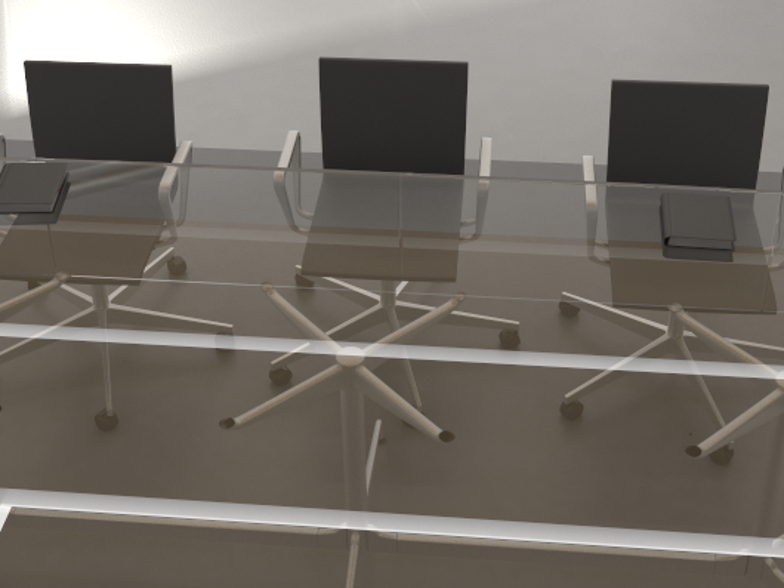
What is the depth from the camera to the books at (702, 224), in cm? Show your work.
Edge pixels: (661, 221), (733, 221)
True size parallel to the image plane: about 17.2 cm
Apparent size = 733 - 661 = 72 px
Focal length: about 1310 px
Distance = focal length * true size / apparent size = 1310 * 17.2 / 72 = 312.9 cm
